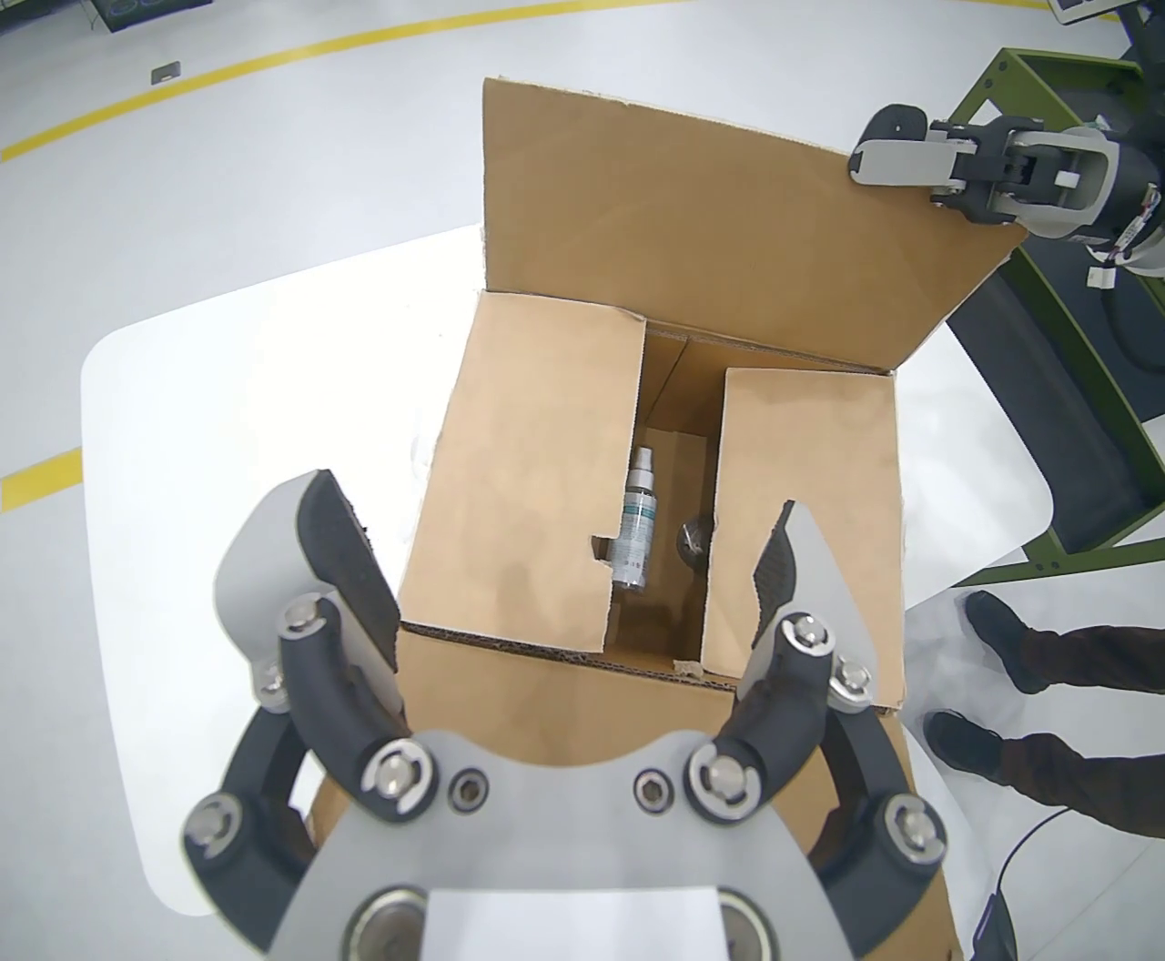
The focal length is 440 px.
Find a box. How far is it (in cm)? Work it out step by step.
Location: (697, 291)
Endpoints: (449, 405), (900, 500)
Apparent size = sqrt((900 - 449)^2 + (500 - 405)^2) = 461 px
Physical size ≈ 30.8 cm
Depth = focal length * physical size / apparent size = 440 * 30.8 / 461 = 29.4 cm
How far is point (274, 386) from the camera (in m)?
0.45
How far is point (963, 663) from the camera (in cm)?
101.6
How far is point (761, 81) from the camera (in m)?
1.67
